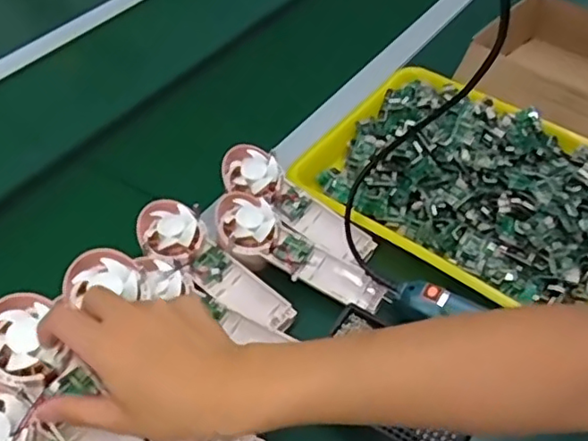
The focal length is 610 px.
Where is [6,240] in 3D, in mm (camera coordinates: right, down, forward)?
(-298, 21, 636)

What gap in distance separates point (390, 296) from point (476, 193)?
150 mm

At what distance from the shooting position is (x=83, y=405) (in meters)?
0.40

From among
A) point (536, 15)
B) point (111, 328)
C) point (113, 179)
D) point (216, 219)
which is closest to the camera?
point (111, 328)

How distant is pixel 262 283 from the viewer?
55.2 centimetres

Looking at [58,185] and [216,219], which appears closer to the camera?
[216,219]

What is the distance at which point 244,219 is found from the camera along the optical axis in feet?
1.87

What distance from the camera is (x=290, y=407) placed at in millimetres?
381

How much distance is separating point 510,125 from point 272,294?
293 mm

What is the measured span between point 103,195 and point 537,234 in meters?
0.45

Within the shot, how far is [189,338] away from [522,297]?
1.045 ft

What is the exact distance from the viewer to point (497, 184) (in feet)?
1.97

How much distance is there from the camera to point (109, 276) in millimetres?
476

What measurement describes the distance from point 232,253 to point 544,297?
286 mm

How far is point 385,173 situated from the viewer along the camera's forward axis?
62.6cm

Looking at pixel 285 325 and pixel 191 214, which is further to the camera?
pixel 191 214

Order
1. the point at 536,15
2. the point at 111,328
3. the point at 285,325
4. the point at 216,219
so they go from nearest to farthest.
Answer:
1. the point at 111,328
2. the point at 285,325
3. the point at 216,219
4. the point at 536,15

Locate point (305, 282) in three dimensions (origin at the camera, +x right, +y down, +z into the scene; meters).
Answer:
(0.011, 0.057, 0.559)

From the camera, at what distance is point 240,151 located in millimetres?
628

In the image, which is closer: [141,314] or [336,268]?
[141,314]

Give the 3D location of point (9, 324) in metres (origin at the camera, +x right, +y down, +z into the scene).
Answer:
(-0.203, 0.074, 0.439)

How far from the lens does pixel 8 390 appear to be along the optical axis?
42.8 cm

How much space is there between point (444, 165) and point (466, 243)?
8.1 cm
